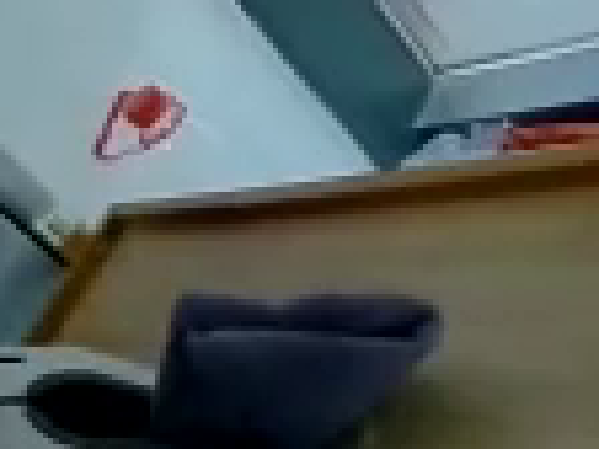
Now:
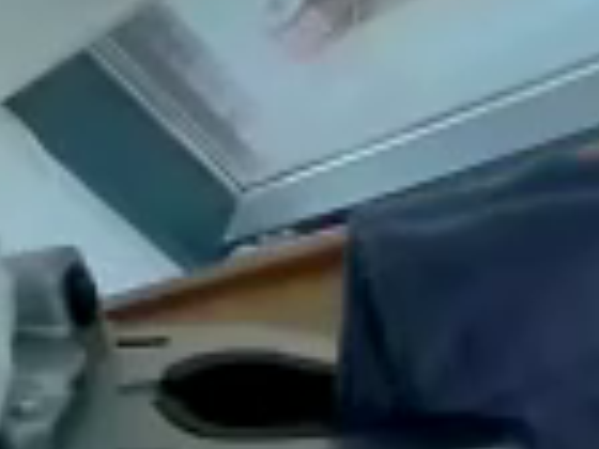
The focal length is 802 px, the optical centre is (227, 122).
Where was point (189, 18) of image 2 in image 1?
out of view
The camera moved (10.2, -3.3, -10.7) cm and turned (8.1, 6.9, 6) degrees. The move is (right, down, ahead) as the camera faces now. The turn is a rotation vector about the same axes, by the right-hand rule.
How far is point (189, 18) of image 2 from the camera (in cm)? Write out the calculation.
In image 1: out of view, so can't triangulate
Depth by eye ~ 100.5 cm
